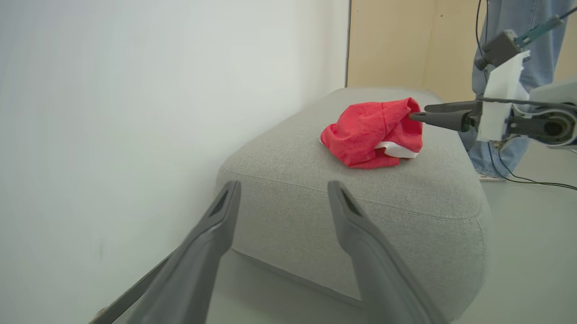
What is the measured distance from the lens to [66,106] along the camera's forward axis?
0.391 meters

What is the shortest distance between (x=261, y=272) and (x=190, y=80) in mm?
590

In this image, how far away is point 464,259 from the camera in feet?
1.043

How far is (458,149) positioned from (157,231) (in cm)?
79.3

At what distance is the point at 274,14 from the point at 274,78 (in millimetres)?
239

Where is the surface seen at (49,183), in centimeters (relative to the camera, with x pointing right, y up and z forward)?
(-45.6, -2.3, 39.0)

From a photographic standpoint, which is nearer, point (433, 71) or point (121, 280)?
point (121, 280)

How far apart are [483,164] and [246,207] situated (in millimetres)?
1034

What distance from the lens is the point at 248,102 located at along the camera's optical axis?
82.3 cm

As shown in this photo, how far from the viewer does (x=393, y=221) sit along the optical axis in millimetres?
346

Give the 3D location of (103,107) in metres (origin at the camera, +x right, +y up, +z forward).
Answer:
(-0.392, 0.135, 0.443)

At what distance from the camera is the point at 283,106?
3.413ft

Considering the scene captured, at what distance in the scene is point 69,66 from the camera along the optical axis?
15.06 inches

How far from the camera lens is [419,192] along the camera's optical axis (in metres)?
0.352

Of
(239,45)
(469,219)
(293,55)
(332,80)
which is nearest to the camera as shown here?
(469,219)

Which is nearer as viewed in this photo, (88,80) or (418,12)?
(88,80)

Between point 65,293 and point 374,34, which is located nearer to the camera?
point 65,293

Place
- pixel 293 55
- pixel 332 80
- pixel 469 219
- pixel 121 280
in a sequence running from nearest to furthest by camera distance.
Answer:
1. pixel 469 219
2. pixel 121 280
3. pixel 293 55
4. pixel 332 80

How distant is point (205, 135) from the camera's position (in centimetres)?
68.5

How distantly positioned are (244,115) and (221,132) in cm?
12.7

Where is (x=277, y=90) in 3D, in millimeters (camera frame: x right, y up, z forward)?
(-50, 362, 969)

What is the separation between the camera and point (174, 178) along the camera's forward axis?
62.3 centimetres

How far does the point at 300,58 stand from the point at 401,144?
0.895 m
